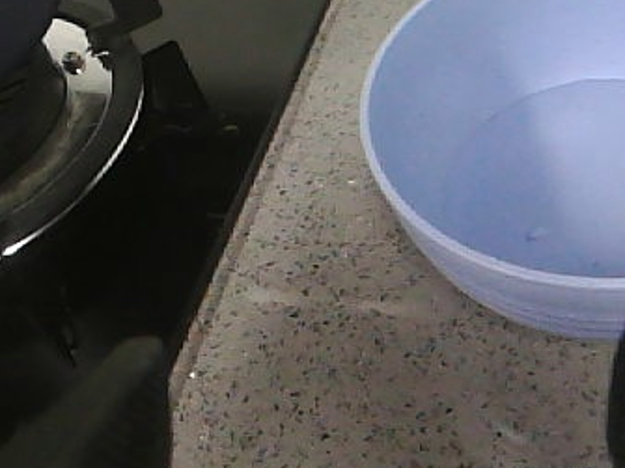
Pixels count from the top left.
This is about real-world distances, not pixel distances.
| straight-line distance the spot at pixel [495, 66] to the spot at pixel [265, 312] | 12.3 cm |
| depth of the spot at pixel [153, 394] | 10.8 cm |
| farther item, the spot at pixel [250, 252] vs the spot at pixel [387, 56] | The spot at pixel [250, 252] |
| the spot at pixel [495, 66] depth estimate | 33.2 cm |
